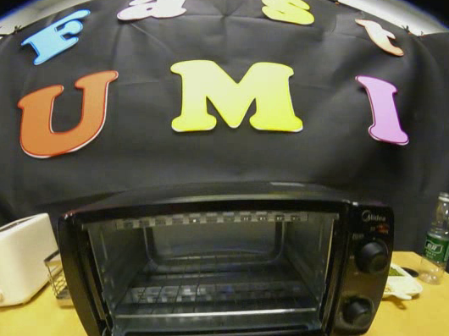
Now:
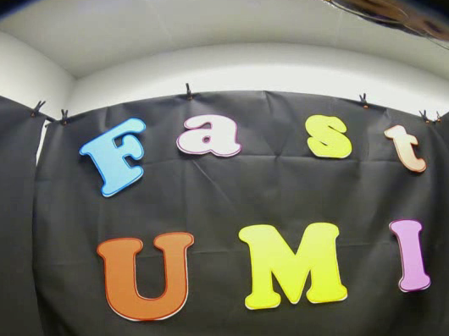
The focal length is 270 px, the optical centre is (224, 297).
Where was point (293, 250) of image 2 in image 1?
[235, 80]
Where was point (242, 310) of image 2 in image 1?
[168, 132]
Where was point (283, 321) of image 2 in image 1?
[220, 147]
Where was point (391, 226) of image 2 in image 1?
[359, 79]
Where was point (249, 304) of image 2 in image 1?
[177, 125]
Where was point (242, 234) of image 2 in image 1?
[175, 67]
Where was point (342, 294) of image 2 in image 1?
[296, 125]
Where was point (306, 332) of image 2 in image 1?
[248, 160]
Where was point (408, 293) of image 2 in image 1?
[381, 143]
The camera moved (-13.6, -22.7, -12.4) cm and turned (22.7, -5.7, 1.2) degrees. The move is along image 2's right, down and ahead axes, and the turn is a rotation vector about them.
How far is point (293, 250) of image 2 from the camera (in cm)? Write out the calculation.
Match in image 1: (235, 80)
Lens distortion: too large to triangulate
Estimated depth ≈ 76.1 cm
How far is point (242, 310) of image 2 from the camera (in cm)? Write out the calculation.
Match in image 1: (168, 132)
Lens distortion: too large to triangulate
Estimated depth ≈ 76.1 cm
